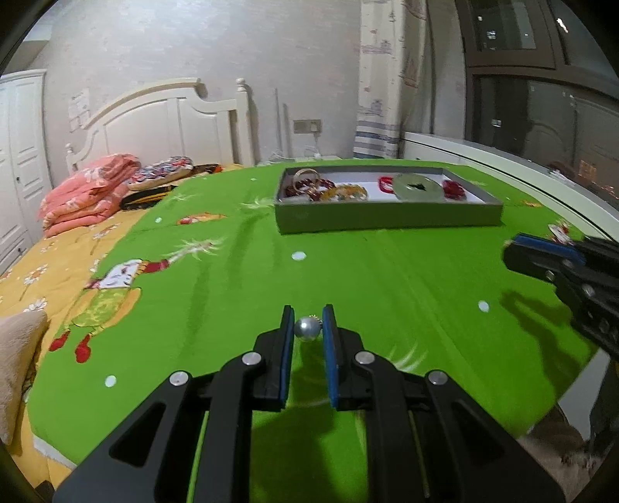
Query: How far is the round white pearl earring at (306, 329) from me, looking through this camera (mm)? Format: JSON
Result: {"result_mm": 114}
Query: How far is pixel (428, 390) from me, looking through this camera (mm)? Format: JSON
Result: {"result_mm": 58}
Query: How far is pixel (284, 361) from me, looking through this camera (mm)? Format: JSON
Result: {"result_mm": 77}
